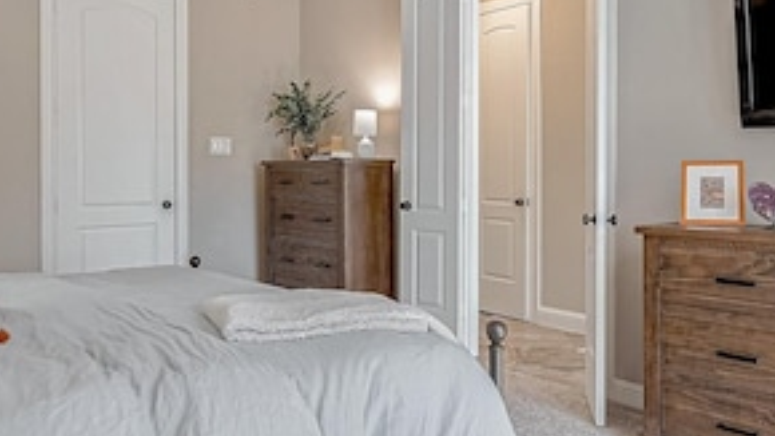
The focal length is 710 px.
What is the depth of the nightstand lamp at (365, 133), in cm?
507.4
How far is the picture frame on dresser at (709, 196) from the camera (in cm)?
301.8
